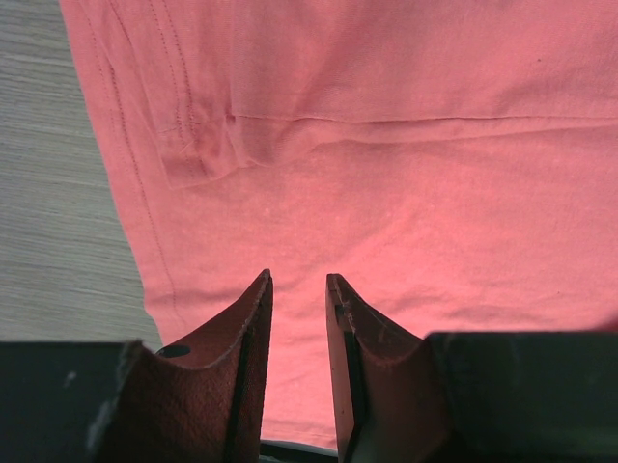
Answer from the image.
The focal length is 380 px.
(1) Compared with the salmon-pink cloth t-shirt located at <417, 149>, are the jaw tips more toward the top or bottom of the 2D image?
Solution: The jaw tips are nearer the bottom of the 2D image than the salmon-pink cloth t-shirt located at <417, 149>.
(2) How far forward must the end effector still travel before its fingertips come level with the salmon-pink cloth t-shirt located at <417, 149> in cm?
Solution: About 7.1cm along the axis.
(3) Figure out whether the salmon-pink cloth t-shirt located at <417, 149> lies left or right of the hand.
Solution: Should be right.
